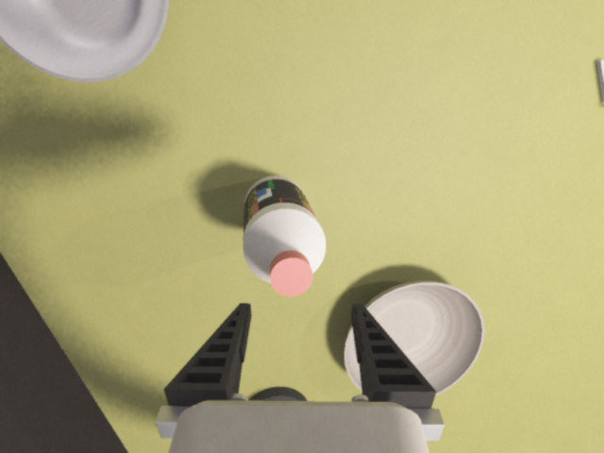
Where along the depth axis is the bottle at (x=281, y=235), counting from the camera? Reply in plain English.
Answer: Roughly 28.7cm from the viewpoint.
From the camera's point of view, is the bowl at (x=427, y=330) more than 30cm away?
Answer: Yes
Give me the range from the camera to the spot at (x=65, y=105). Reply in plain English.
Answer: Roughly 36.0cm from the viewpoint.
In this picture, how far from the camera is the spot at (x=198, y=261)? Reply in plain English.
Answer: 43.2cm from the camera.
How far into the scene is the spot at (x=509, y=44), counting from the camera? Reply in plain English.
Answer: Roughly 39.5cm from the viewpoint.
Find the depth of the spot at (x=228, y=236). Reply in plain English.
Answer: Looks like 42.7cm.
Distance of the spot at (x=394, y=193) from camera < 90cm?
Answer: Yes
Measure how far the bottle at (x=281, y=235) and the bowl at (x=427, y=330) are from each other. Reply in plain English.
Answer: Best guess: 31.2cm.
